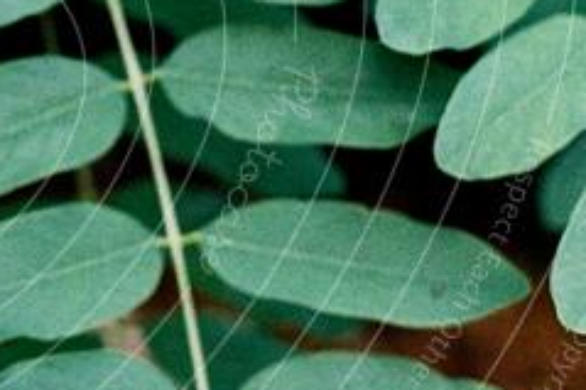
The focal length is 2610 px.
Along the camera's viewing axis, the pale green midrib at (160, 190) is 31.6 cm out.
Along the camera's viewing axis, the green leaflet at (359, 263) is 32.3 cm out.
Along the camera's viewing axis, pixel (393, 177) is 35.7 cm out.
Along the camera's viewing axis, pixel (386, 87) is 32.3 cm out.
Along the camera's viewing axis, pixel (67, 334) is 31.7 cm out.
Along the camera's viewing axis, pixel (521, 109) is 31.0 cm out.
